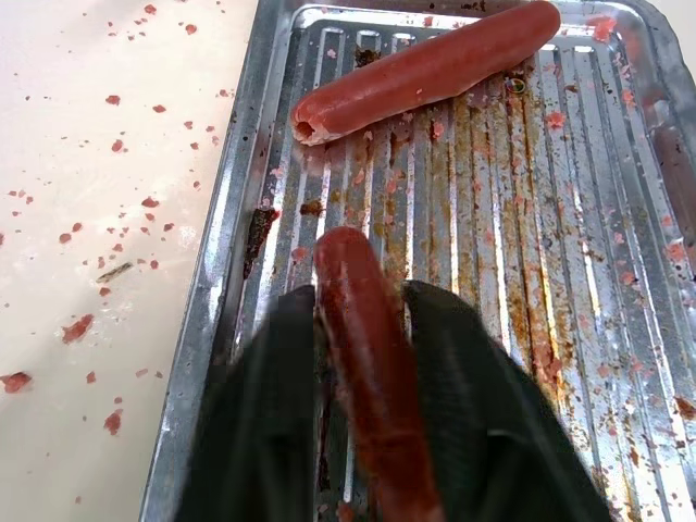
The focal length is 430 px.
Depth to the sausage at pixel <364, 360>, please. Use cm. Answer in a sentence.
The distance between the lens and the sausage at pixel <364, 360> is 8.6 cm.
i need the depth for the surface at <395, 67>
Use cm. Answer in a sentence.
The surface at <395, 67> lies at roughly 12.7 cm from the camera.
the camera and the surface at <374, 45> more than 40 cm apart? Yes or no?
No.
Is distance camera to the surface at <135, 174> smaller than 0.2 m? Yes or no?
Yes.
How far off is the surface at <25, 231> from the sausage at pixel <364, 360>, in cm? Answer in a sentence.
In the real scene, the sausage at pixel <364, 360> and the surface at <25, 231> are separated by 10.4 cm, point to point.
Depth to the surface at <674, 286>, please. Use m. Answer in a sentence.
The camera sees the surface at <674, 286> at a depth of 0.116 m.
